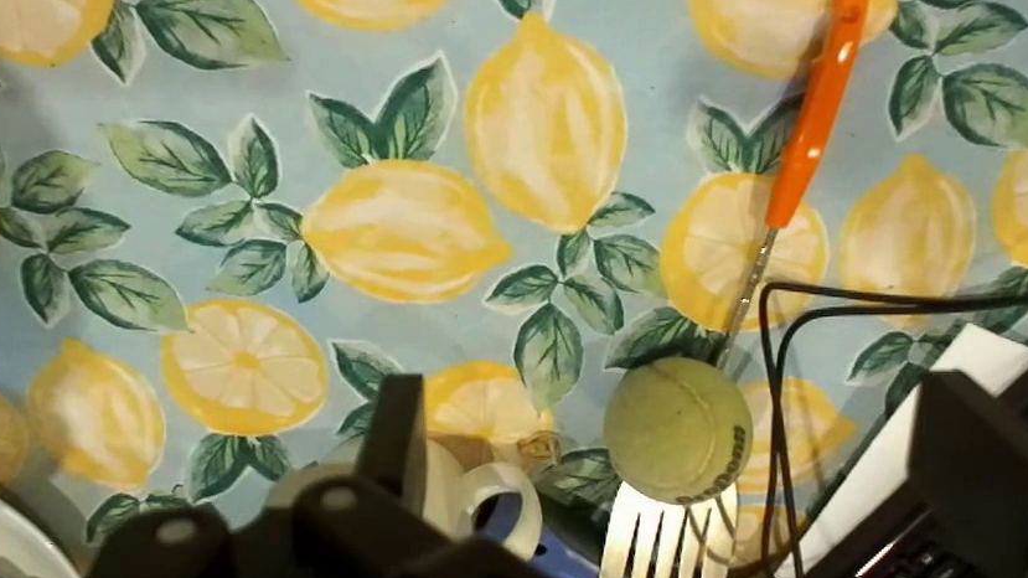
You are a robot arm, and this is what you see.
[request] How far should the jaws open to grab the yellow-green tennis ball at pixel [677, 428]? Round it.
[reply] Approximately 6 centimeters.
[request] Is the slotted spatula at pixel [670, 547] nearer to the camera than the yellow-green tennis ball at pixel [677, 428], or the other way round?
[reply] The yellow-green tennis ball.
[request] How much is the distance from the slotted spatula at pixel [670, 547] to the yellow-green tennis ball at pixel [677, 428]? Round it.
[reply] Approximately 10 centimeters.
